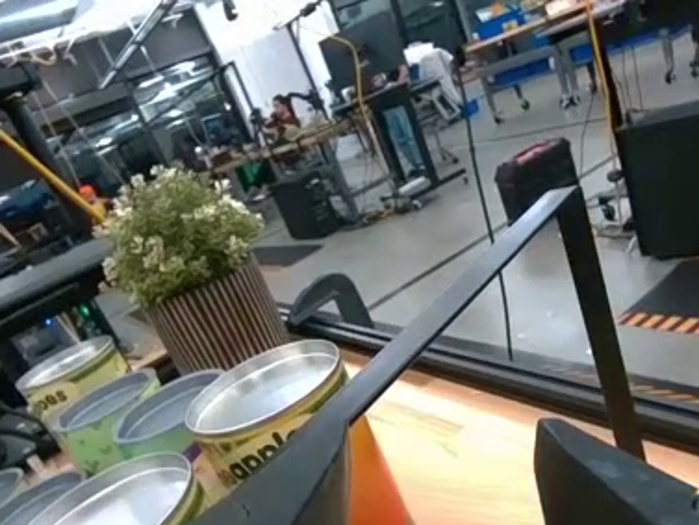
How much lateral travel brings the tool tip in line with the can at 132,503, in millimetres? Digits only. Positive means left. +99
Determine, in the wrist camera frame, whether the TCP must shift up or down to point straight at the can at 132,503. down
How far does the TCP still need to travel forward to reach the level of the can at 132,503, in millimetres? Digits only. 74
